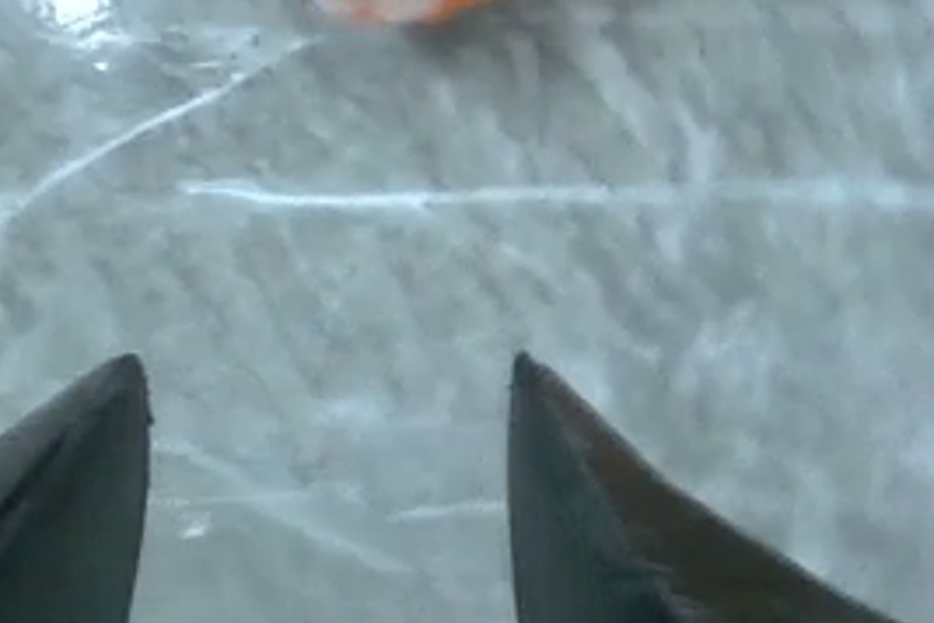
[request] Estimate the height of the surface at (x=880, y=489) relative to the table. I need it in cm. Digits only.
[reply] 0.0
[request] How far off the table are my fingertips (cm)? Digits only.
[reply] 17.7
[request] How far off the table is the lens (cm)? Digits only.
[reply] 32.3
